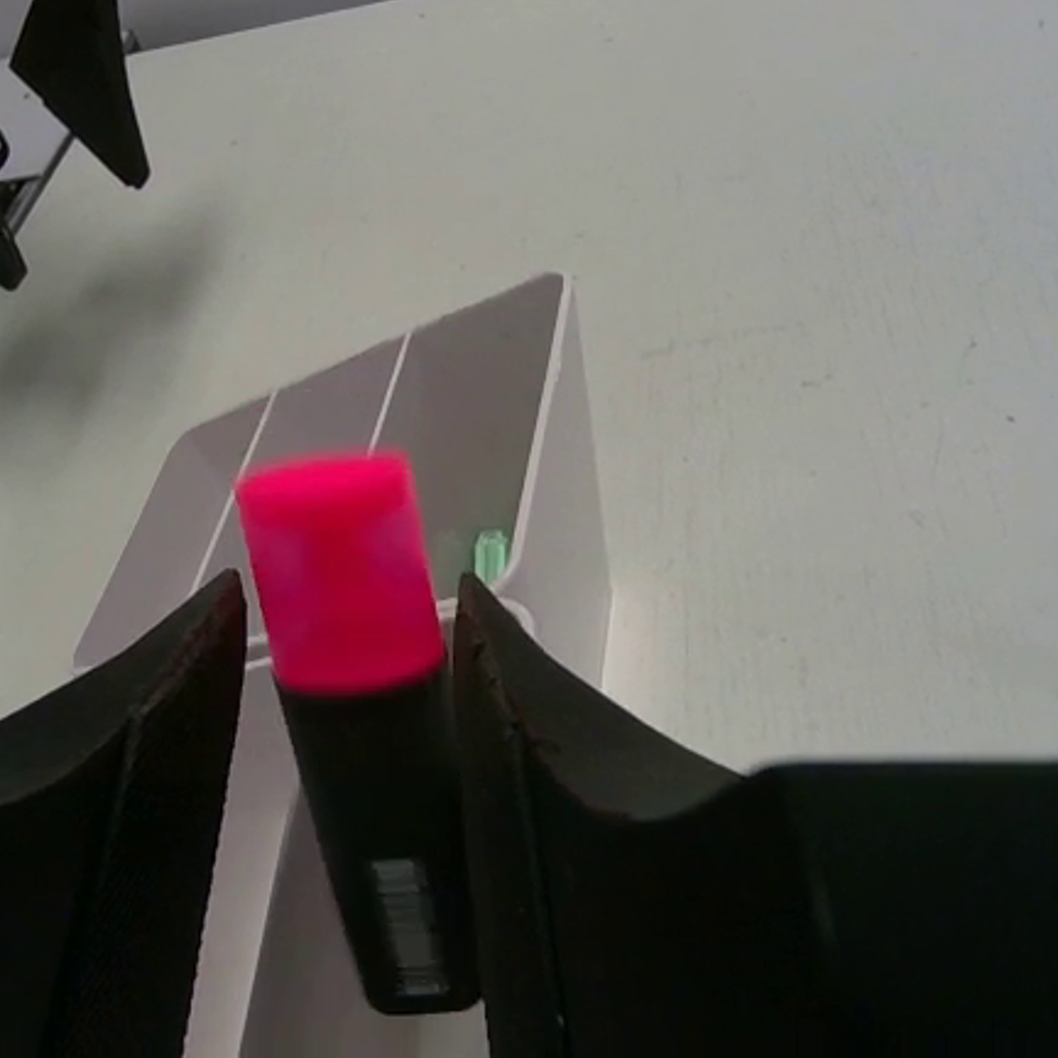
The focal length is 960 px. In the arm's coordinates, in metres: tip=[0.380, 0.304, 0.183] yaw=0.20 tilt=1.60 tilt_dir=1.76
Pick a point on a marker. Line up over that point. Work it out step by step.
Marker: at (339, 581)
Spot straight below the gripper: (347, 591)
Gap right in the image ≈ 0.003 m
Gap up in the image ≈ -0.010 m
Image right, in the arm's axes = (cos(yaw), sin(yaw)) = (cos(0.20), sin(0.20)) = (0.980, 0.199)
Image up, in the arm's axes = (-sin(yaw), cos(yaw)) = (-0.199, 0.980)
Move = gap right × image right + gap up × image up = 0.003 × (0.980, 0.199) + (-0.010) × (-0.199, 0.980) = (0.005, -0.009) m
Target = tip + move = (0.380, 0.304) + (0.005, -0.009) = (0.385, 0.295) m
Length of the move = √(0.005² + (-0.009)²) = 0.010 m
Lined up before the move (within 0.02 m)? 0.010 < 0.02, so yes
